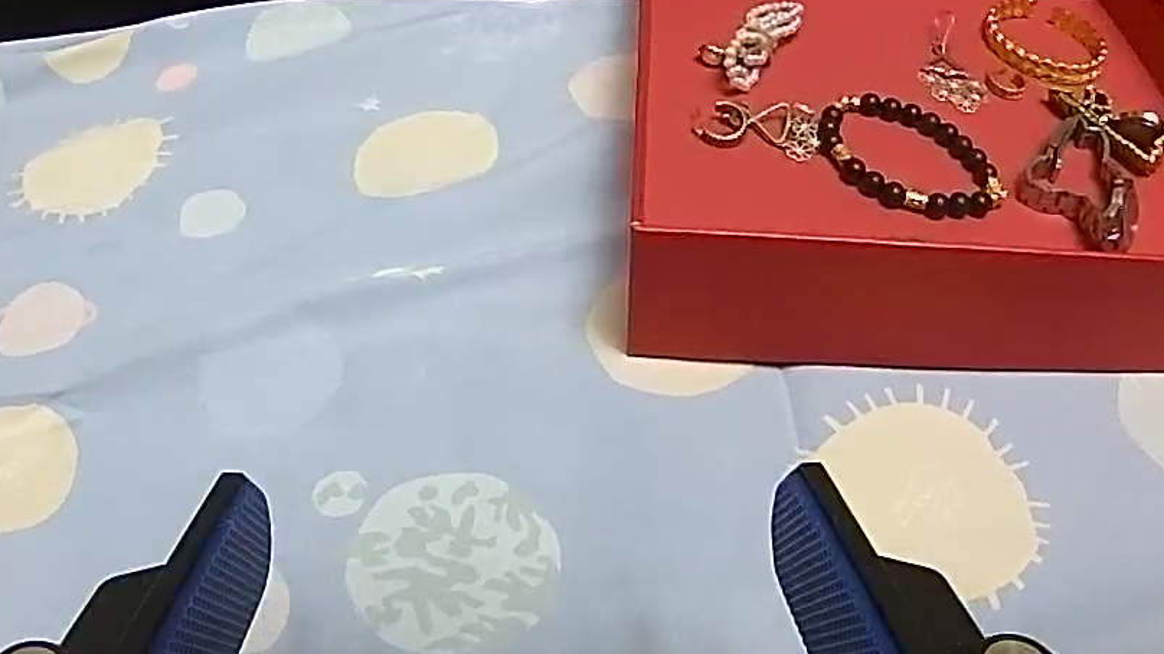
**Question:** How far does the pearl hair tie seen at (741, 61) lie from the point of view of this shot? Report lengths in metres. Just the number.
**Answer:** 0.324

